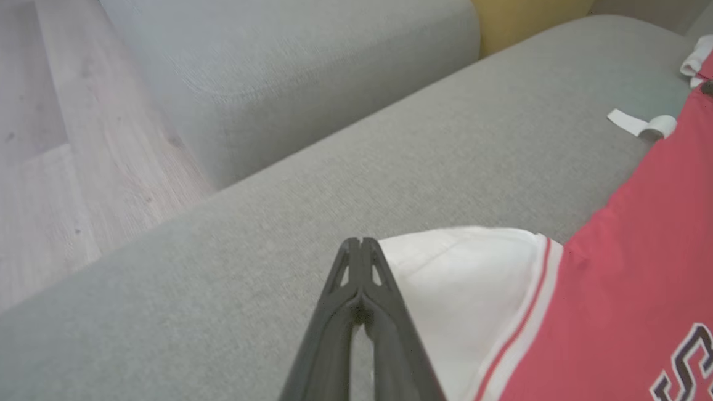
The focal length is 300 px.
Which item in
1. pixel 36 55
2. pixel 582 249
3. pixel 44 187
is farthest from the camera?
pixel 36 55

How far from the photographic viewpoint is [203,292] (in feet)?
0.65

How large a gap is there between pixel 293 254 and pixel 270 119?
0.857ft

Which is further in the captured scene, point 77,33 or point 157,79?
point 77,33

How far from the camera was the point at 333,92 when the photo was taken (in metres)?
0.45

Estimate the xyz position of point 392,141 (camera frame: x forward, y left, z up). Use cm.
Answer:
(28.9, -3.4, 5.5)

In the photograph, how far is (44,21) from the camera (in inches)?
49.44

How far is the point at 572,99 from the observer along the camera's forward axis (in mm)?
315

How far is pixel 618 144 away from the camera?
26.9cm

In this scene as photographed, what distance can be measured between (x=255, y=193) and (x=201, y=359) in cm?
13.6

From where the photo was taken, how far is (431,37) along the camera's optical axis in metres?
0.52

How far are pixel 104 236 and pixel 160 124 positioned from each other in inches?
14.28

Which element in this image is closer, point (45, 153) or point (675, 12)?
point (675, 12)

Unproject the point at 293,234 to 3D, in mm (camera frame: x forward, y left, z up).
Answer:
(223, 47, -26)

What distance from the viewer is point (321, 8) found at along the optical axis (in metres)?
0.48

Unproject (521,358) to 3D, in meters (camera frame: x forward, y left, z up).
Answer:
(0.162, -0.094, -0.090)

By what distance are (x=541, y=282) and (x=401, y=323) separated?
0.15 meters

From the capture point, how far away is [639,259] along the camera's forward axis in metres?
0.20

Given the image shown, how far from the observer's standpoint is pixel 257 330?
0.590 ft

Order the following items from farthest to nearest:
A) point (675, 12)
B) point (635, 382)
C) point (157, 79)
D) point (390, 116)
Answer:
point (675, 12) > point (157, 79) > point (390, 116) > point (635, 382)

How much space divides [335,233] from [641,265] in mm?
213

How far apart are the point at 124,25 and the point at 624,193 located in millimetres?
821

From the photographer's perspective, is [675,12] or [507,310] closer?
[507,310]
